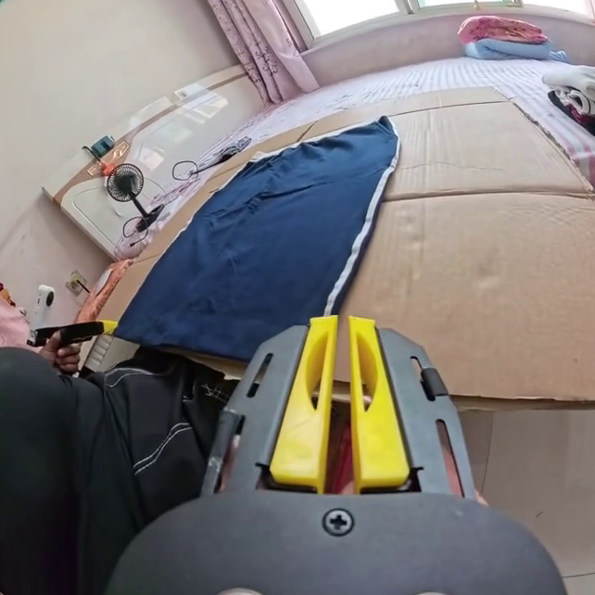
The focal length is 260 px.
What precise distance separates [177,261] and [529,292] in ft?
2.715

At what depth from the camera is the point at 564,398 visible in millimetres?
143

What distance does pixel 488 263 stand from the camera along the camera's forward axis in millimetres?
267

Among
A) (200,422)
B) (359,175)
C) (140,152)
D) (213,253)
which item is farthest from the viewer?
(140,152)

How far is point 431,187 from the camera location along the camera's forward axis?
1.340 ft

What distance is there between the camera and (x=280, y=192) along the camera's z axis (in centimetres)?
67.4

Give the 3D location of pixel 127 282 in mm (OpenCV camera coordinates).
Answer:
(-723, -76, 993)

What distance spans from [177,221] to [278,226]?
0.777 meters

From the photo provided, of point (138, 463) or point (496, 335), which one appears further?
point (138, 463)

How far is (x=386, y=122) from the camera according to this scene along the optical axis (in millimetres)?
684

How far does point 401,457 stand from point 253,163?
118.2cm

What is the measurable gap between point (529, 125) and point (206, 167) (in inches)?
77.41

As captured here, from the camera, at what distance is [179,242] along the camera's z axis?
2.814 feet

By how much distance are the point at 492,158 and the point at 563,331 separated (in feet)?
1.300

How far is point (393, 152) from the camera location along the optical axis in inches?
21.00

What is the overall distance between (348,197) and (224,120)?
2736 mm

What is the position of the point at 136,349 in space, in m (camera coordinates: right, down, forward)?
(-0.463, 0.137, 0.667)

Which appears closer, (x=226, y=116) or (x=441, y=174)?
(x=441, y=174)

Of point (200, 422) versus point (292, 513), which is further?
point (200, 422)

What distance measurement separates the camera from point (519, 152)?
363mm

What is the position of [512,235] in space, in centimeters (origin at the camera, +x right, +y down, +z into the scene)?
(28.6, -9.2, 26.9)

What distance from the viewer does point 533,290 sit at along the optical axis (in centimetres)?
21.7

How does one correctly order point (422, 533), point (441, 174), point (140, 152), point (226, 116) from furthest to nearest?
point (226, 116), point (140, 152), point (441, 174), point (422, 533)
